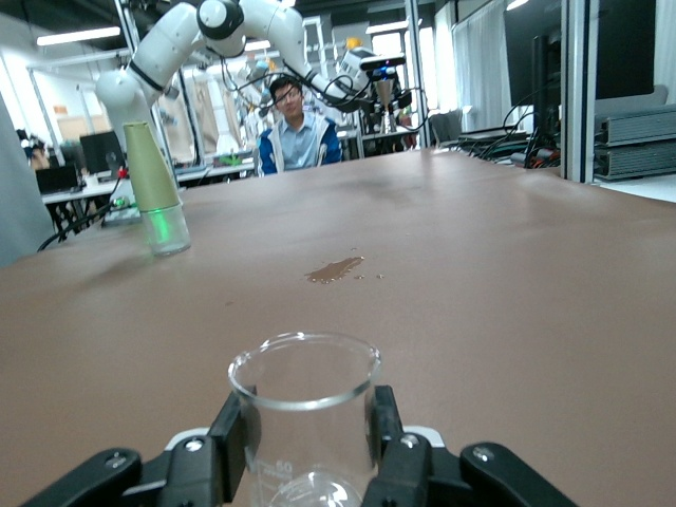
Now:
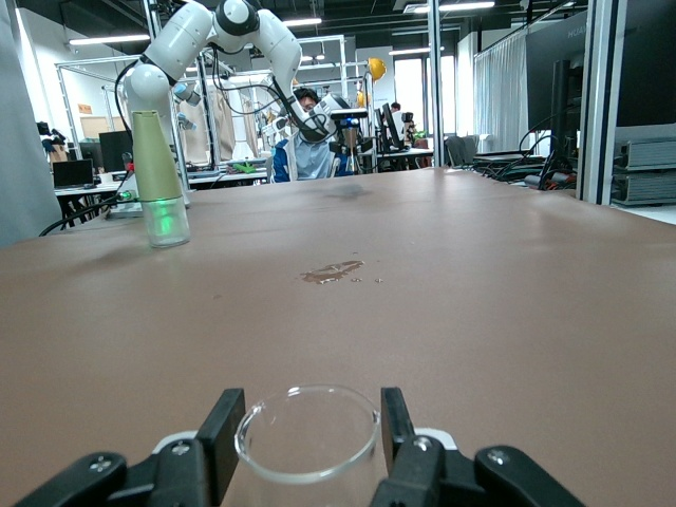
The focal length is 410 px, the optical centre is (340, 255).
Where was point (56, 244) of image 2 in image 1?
[57, 259]
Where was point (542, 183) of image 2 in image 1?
[527, 161]
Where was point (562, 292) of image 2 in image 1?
[552, 276]
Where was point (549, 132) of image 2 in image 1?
[532, 108]
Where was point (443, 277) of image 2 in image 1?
[440, 268]
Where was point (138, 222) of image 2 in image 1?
[135, 229]
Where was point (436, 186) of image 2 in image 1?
[425, 170]
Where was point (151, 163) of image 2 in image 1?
[147, 174]
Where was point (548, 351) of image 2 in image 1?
[542, 336]
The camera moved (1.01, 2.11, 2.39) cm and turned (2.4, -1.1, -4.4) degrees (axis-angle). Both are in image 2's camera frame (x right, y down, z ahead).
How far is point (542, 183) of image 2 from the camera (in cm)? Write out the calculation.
Same point in image 1: (527, 161)
Lens distortion: small
Corrected for the turn = (527, 161) rotated by (-2.4, 1.1, 4.4) degrees = (541, 193)
Shift in y = 193 - 183 = 10 px
Pixels from centre = 193 - 255 = -62 px
Depth = (focal length · move down - pixels from centre · move ahead) / shift = (410 · 2.11 - (-62) · 2.39) / 10 = (865.1 - (-148.18)) / 10 = 1013.28 / 10 = 101.3 cm
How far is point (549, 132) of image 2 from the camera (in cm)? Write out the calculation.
Same point in image 1: (532, 108)
Lens distortion: small
Corrected for the turn = (532, 108) rotated by (-2.4, 1.1, 4.4) degrees = (549, 141)
Shift in y = 141 - 132 = 9 px, too small to triangulate
Estimated depth ≈ 127.3 cm
